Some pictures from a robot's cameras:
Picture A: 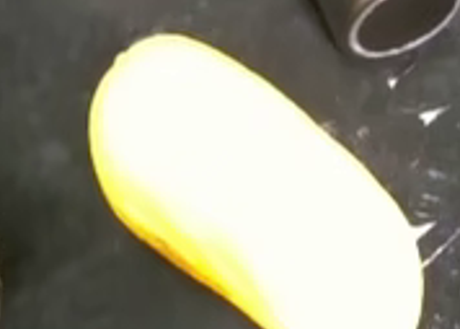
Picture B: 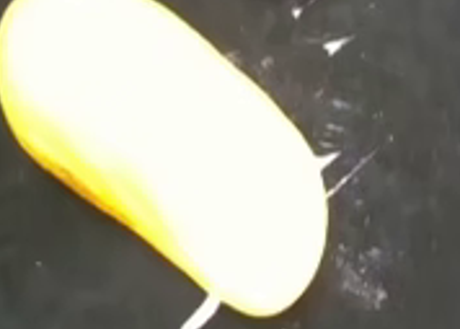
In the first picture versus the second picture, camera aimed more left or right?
left
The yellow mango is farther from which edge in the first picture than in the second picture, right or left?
left
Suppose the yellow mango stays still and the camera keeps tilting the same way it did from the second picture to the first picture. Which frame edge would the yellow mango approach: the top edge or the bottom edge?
the bottom edge
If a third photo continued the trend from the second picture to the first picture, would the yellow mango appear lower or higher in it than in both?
lower
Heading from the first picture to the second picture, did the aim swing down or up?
down
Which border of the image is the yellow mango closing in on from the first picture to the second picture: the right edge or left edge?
left edge
